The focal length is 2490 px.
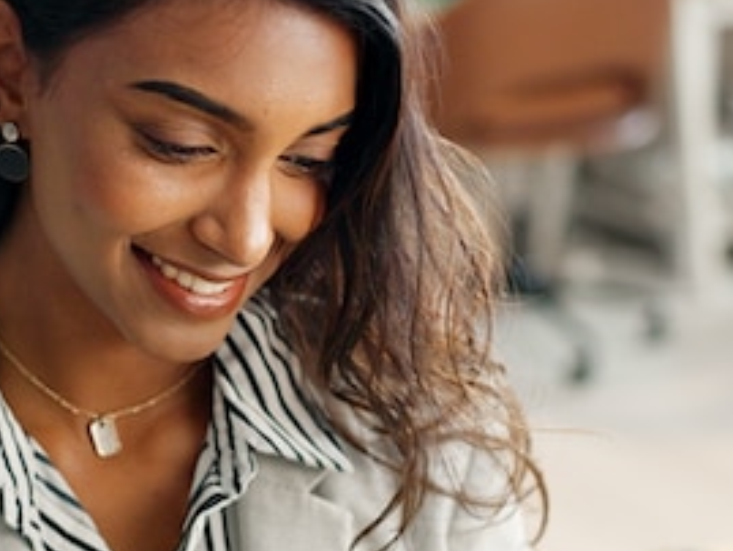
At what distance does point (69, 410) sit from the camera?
154cm

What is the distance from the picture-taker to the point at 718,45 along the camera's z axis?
606 cm

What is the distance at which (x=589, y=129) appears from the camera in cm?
469

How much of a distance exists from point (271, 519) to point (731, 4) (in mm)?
3928

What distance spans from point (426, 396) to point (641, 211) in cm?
407

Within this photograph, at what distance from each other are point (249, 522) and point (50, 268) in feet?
0.64

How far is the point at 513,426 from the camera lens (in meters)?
1.59

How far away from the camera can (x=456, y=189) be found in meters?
1.57

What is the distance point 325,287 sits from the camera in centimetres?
156

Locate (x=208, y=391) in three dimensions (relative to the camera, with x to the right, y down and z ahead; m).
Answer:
(-0.10, 0.07, 1.58)

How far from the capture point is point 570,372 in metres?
4.81

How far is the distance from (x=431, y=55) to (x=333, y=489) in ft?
1.07

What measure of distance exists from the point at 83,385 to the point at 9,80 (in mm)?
208

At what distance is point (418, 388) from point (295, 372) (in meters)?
0.08

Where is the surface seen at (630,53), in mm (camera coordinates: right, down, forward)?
(491, -413, 4683)

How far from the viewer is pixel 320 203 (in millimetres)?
1426

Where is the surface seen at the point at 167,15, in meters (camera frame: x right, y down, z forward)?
(-0.11, -0.14, 1.34)

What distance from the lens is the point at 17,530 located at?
1.44 metres
